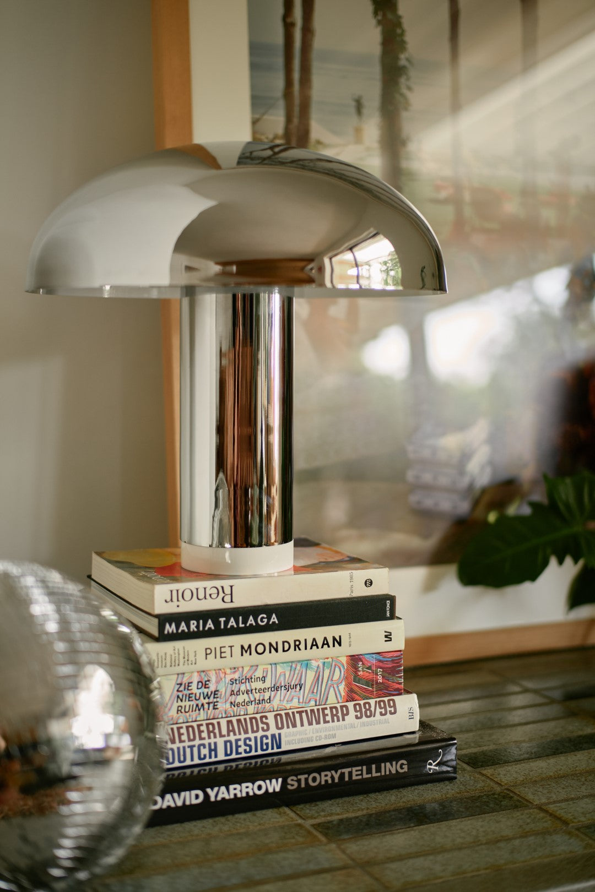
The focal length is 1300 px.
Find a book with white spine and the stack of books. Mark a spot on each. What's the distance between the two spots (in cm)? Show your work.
Book with white spine: pixel (211, 591), depth: about 117.0 cm
Stack of books: pixel (276, 680), depth: about 118.2 cm
Offset in the image plane: about 10.0 cm
Depth offset = 118.2 - 117.0 = 1.2 cm
Distance = sqrt(offset in the image plane^2 + depth offset^2) = sqrt(10.0^2 + 1.2^2) = 10.1 cm
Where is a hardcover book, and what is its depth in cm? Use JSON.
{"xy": [307, 775], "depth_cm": 115.9}
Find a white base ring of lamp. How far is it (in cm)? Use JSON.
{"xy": [237, 559], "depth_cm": 120.7}
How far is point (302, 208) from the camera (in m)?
1.10
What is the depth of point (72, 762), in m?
0.96
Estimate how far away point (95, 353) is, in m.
1.51
